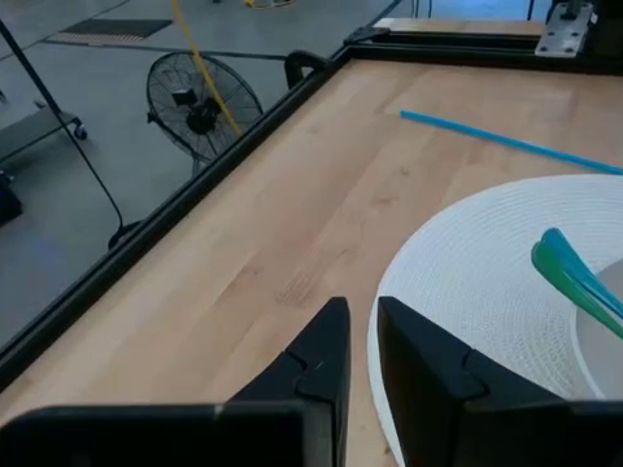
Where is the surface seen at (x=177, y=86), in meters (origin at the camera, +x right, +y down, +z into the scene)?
(-0.563, -0.619, 1.780)

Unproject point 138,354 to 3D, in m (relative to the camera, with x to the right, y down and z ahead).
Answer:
(-0.143, 0.100, 0.348)

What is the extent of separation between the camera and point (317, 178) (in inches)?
18.83

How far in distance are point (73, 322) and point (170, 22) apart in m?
4.480

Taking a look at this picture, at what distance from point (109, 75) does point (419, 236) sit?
12.052ft

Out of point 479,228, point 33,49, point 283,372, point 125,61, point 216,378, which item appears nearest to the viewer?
point 283,372

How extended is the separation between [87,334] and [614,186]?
497 mm

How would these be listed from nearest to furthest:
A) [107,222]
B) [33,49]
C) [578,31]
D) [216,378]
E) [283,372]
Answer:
[283,372] < [216,378] < [578,31] < [107,222] < [33,49]

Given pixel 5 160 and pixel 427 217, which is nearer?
pixel 427 217

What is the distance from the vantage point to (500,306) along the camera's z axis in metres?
0.316

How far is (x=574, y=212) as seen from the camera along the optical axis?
368 mm

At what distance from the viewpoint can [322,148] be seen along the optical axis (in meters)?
0.521

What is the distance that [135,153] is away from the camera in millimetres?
2387

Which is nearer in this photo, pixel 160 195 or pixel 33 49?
pixel 160 195

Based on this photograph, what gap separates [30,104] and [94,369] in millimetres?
3546

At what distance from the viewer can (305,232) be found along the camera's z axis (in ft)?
1.369

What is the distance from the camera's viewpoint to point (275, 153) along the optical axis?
530mm

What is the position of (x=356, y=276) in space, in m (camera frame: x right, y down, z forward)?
(0.039, 0.038, 0.366)

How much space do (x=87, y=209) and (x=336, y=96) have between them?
1843 millimetres

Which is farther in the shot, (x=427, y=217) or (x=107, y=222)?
(x=107, y=222)

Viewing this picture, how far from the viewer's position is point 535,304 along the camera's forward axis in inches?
12.25

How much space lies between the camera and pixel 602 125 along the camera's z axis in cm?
45.5

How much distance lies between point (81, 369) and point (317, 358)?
34.7 cm
